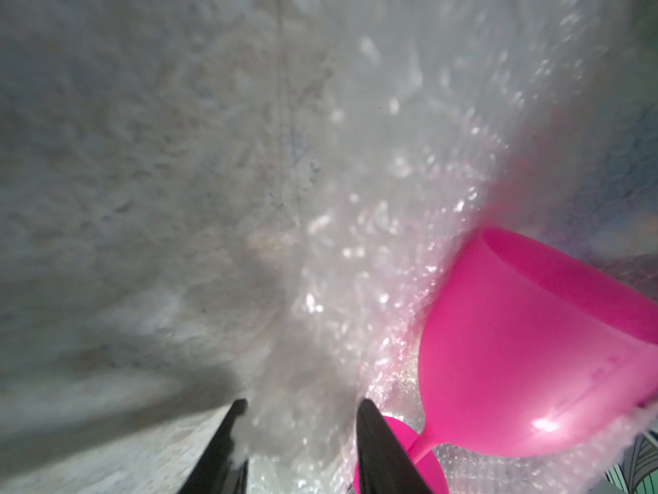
Which is the more faraway one, the surface at (11, 297) or the surface at (237, 422)?
A. the surface at (237, 422)
B. the surface at (11, 297)
-> A.
distance camera the surface at (483, 267)
A. 11.2 centimetres
B. 3.4 centimetres
C. 6.1 centimetres
-> A.
For the log: distance between the surface at (207, 313) and the surface at (483, 267)?
A. 1.4 centimetres
B. 2.7 centimetres
C. 5.2 centimetres
D. 10.0 centimetres
-> D.
Please compare the surface at (619, 364) and the surface at (150, 146) and say which is nearer to the camera.
A. the surface at (150, 146)
B. the surface at (619, 364)
-> A.
depth of the surface at (577, 29)
A. 8.7 centimetres
B. 4.1 centimetres
-> A.
Could you check if the surface at (207, 313) is closer to the camera than 9.3 centimetres?
A. No
B. Yes
-> B.
What's the distance between the surface at (237, 422) and the surface at (11, 297)?
A. 12.2 centimetres
B. 2.8 centimetres
C. 5.9 centimetres
D. 1.4 centimetres
-> C.
